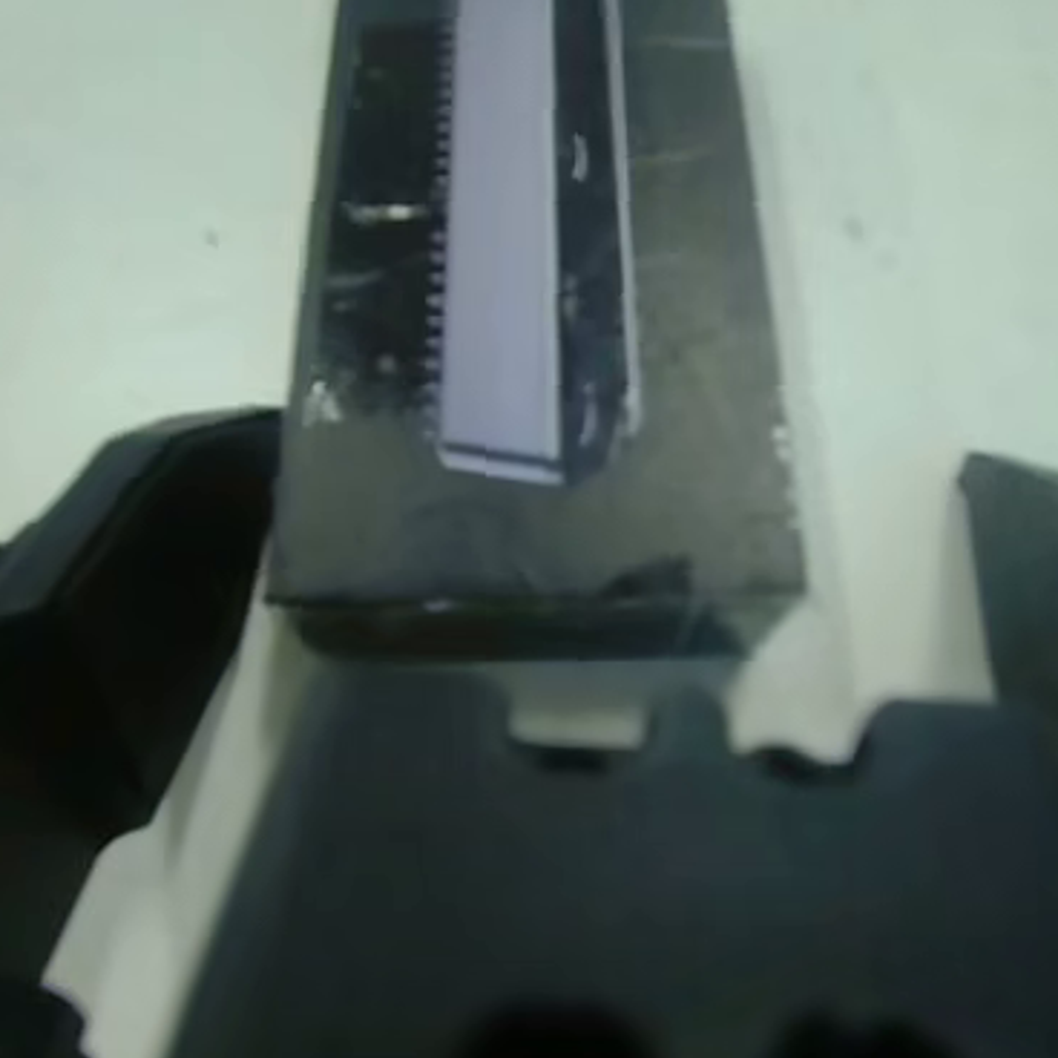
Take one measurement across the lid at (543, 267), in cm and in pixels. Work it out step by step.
Physical span: about 5.5 cm
Edge pixels: (308, 263), (765, 271)
Span in pixels = sqrt((765 - 308)^2 + (271 - 263)^2) = 457 px
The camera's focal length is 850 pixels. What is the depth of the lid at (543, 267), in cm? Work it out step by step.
Depth = focal length * physical span / span in pixels = 850 * 5.5 / 457 = 10.2 cm
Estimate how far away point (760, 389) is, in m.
0.098
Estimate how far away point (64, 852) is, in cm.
7.5
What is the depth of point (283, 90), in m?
0.137
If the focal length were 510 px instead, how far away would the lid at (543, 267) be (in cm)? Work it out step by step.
Depth = focal length * physical span / span in pixels = 510 * 5.5 / 457 = 6.1 cm
